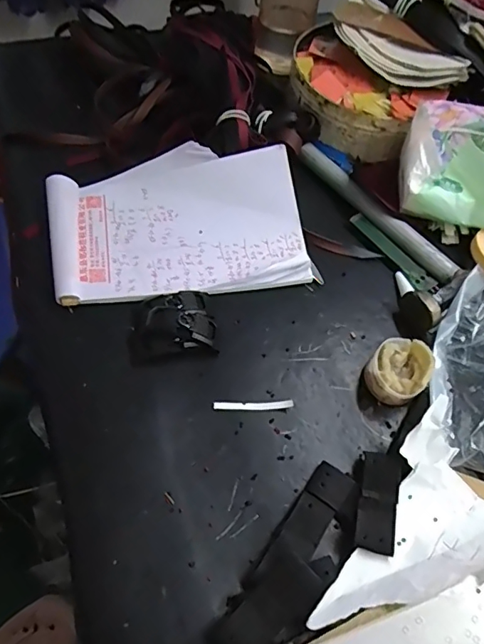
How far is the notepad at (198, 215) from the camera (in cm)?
42.8
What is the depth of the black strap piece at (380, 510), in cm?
32.0
